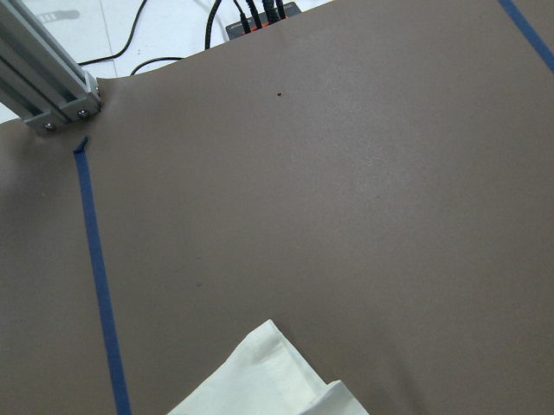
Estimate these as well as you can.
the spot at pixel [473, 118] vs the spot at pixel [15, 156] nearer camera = spot at pixel [473, 118]
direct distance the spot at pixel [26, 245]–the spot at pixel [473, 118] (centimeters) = 38.1
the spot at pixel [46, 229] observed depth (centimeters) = 33.8
